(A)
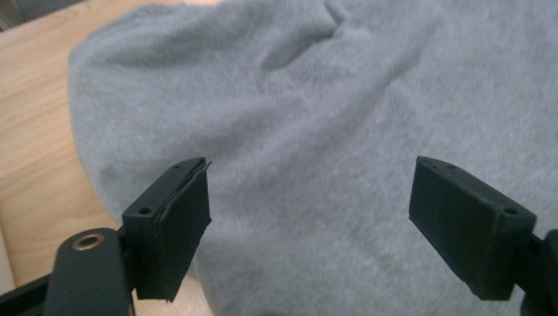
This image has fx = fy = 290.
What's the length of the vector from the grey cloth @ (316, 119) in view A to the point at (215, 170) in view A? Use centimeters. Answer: 6.6
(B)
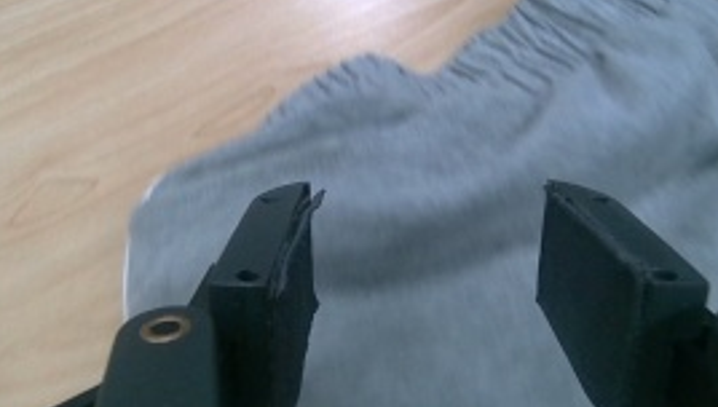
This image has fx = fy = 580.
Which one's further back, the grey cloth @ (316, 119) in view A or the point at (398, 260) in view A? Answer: grey cloth @ (316, 119) in view A
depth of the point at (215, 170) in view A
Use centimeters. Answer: 16.1
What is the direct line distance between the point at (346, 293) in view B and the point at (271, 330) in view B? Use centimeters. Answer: 10.4
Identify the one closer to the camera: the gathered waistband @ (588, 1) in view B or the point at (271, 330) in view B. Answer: point at (271, 330) in view B
